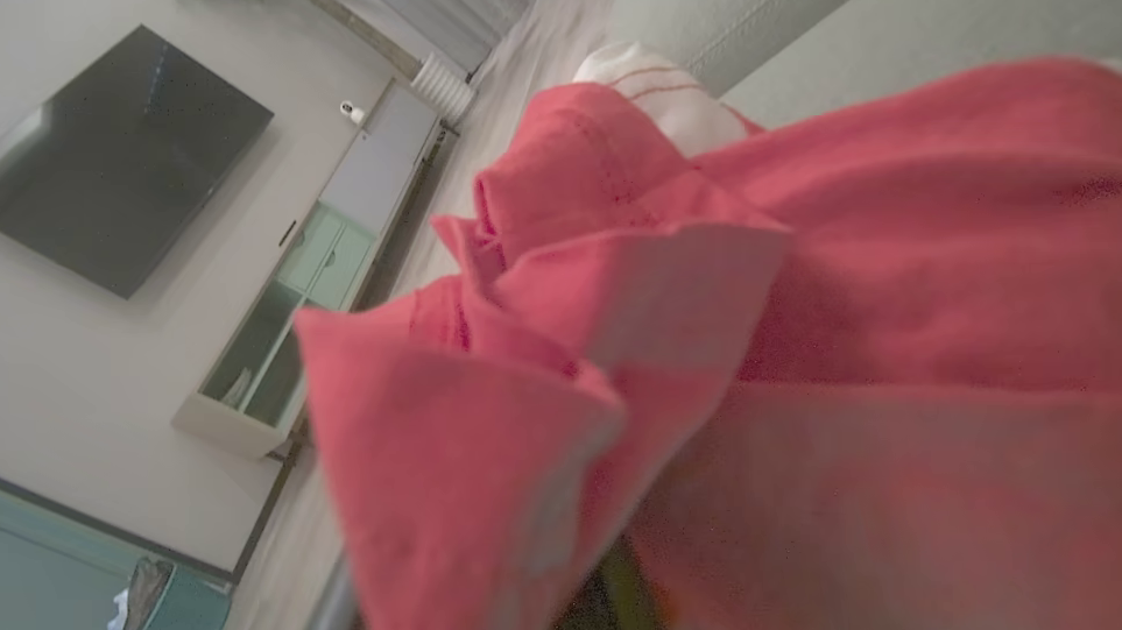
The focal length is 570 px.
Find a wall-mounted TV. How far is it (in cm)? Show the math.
Position in the image: (92, 182)
Opposite edges: (42, 105), (188, 221)
Size in pixels = sqrt((188 - 42)**2 + (221 - 105)**2) = 186 px
Physical size ~ 71.8 cm
Depth = focal length * physical size / size in pixels = 570 * 71.8 / 186 = 220.0 cm
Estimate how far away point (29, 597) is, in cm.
187.1
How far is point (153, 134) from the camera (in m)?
2.49
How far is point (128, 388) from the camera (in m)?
2.12
